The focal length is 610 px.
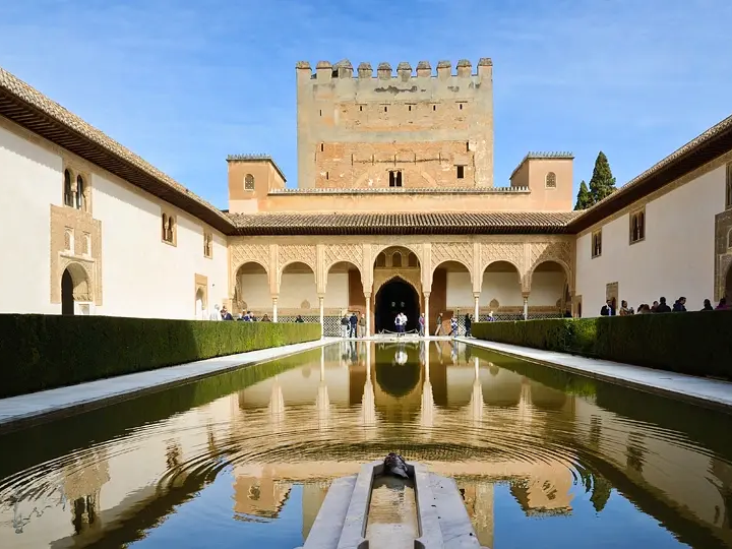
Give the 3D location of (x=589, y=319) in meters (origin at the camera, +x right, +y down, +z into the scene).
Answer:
(4.63, 0.94, 12.30)

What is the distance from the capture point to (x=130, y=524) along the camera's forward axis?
2684mm

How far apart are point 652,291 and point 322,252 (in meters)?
12.5

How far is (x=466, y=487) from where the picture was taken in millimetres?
3063

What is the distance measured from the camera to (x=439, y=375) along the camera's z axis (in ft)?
29.5

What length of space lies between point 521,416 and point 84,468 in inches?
131

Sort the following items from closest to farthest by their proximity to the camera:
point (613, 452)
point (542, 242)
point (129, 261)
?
point (613, 452), point (129, 261), point (542, 242)

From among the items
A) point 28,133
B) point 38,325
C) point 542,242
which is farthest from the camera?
point 542,242

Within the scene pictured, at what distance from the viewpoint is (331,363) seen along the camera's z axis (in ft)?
38.6

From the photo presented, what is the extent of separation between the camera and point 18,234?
11020mm

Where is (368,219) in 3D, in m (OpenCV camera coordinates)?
(0.13, -2.25, 24.74)

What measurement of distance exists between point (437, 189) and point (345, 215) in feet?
14.1

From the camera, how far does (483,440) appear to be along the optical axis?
4151 mm

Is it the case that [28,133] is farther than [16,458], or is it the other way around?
[28,133]

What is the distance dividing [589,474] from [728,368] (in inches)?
206

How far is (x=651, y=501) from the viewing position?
2807 mm

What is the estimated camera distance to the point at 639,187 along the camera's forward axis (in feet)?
53.3

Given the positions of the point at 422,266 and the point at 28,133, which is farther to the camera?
the point at 422,266

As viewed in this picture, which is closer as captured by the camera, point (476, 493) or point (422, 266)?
point (476, 493)

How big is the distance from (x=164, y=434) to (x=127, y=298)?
11293mm

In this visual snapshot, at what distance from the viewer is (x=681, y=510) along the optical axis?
2657 millimetres

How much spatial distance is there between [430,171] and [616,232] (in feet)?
46.3

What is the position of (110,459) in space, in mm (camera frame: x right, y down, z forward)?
(-1568, 1137, 3870)
